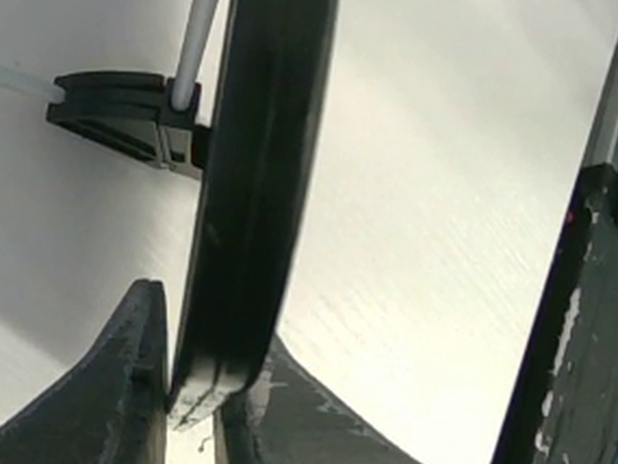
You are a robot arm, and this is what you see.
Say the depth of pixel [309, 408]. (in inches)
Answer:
3.7 inches.
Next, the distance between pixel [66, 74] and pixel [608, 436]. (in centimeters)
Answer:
30.7 centimeters.
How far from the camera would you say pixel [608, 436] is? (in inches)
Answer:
17.4 inches.
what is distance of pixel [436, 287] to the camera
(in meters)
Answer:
0.373 meters.
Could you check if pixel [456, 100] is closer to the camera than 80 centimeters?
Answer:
Yes.
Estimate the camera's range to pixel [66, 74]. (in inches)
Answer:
9.9 inches.
